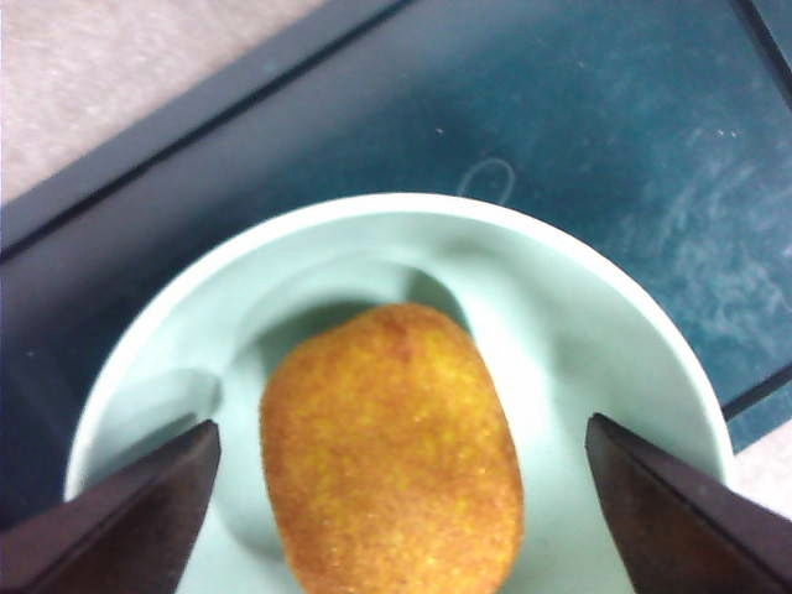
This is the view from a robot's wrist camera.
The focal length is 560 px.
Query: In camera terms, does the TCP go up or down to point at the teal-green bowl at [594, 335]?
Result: up
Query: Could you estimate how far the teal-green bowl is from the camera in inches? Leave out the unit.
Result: 4.9
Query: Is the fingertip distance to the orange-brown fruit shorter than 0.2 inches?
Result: no
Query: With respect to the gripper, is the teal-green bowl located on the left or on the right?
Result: right
